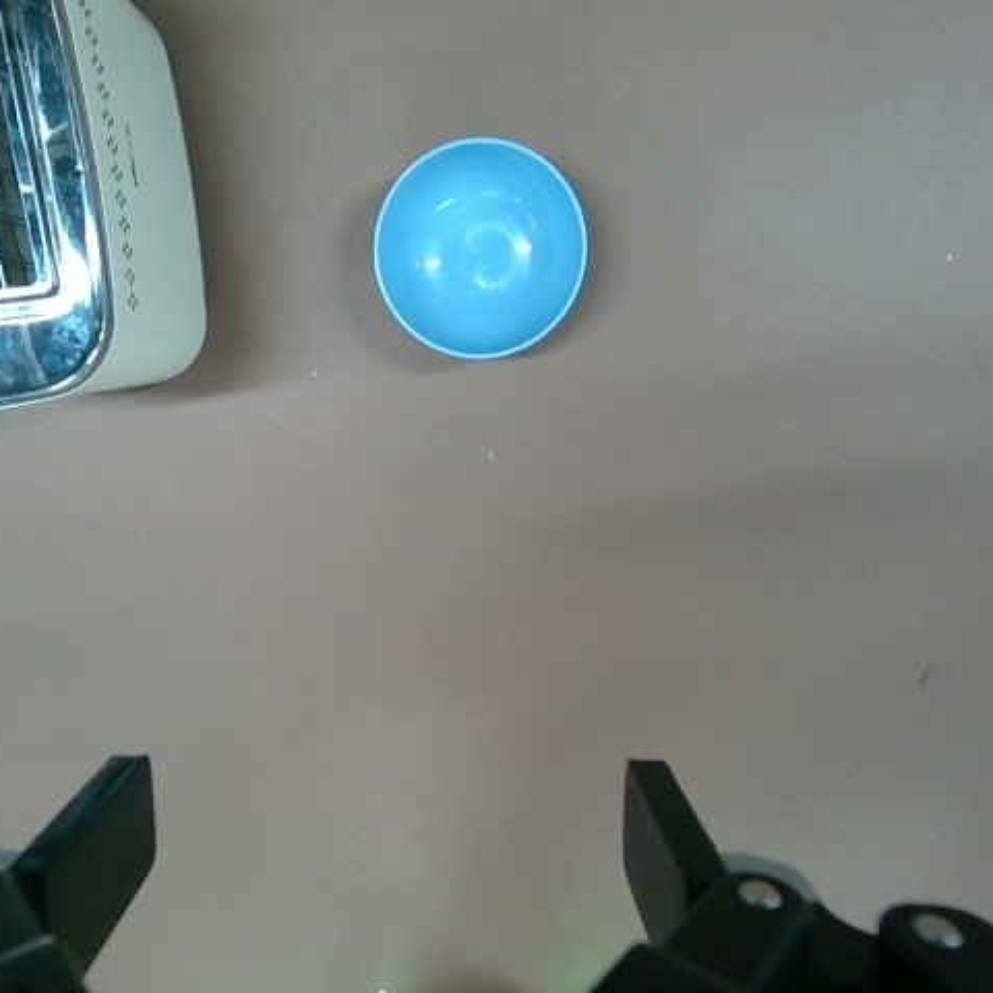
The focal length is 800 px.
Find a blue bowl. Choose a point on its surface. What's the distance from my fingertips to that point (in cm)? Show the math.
Where the fingertips would meet: pixel (388, 808), depth ≈ 16.4 cm
Blue bowl: pixel (480, 243), depth ≈ 53.5 cm
Ahead = object depth − fingertip depth = 53.5 − 16.4 = 37.1 cm
Right of the fingertips ≈ 3.8 cm
Down from the fingertips ≈ -23.7 cm
Distance = √(ahead² + right² + down²) = √(37.1² + 3.8² + (-23.7)²) = 44.2 cm
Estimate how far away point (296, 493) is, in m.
0.593
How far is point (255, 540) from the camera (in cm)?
60.1
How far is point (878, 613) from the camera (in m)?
0.592
